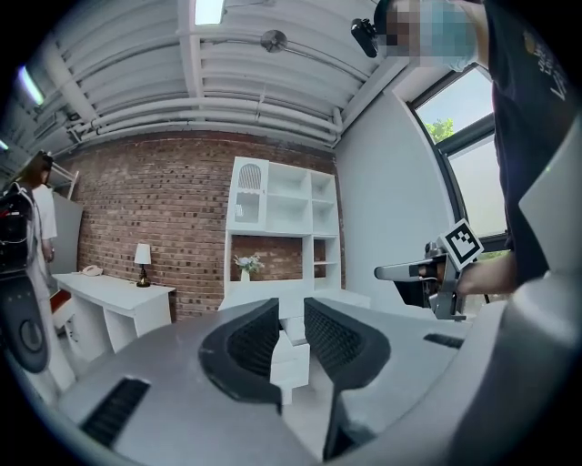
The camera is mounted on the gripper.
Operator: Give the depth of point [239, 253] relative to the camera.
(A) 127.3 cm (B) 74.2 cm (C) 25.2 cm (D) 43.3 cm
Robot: A
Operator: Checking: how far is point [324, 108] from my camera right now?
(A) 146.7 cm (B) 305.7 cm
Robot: A
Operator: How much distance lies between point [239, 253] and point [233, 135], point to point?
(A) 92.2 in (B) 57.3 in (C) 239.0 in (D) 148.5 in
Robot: B
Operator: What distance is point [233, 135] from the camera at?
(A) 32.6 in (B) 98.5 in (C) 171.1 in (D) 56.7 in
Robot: D
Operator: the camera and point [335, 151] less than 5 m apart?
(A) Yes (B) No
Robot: A
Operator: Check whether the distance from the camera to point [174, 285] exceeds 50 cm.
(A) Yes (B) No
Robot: A
